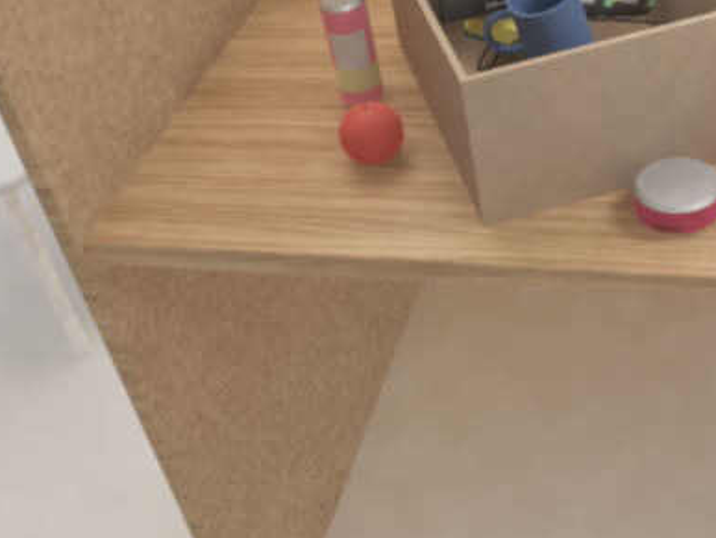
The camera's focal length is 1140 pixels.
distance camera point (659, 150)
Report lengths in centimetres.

Approx. 109.9cm.

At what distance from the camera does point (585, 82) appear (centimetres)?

Approx. 103.4cm.

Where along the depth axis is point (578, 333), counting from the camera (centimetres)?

Approx. 219.4cm.

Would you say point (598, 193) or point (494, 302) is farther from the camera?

Point (494, 302).

